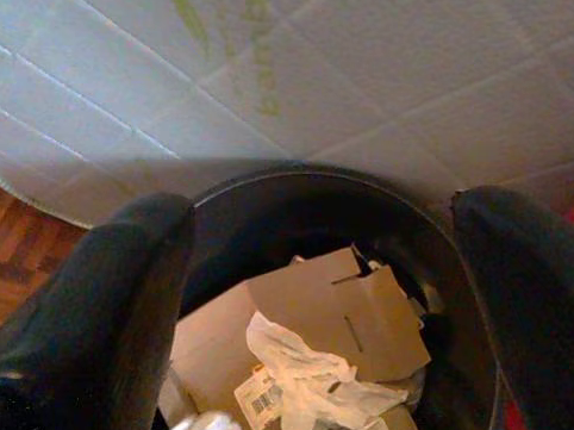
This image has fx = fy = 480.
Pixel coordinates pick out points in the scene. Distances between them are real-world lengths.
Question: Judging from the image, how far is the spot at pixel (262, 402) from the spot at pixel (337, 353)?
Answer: It comes to 0.078 metres.

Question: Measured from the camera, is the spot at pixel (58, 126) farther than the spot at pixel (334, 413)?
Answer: yes

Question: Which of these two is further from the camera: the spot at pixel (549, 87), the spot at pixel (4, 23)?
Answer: The spot at pixel (4, 23) is deeper.

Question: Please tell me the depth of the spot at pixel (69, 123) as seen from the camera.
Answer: Roughly 0.469 metres from the viewpoint.

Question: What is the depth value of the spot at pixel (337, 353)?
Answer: The depth is 0.429 metres.

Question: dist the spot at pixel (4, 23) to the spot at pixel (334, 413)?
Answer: Best guess: 0.400 metres.

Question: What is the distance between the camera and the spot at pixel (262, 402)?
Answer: Maybe 0.432 metres.

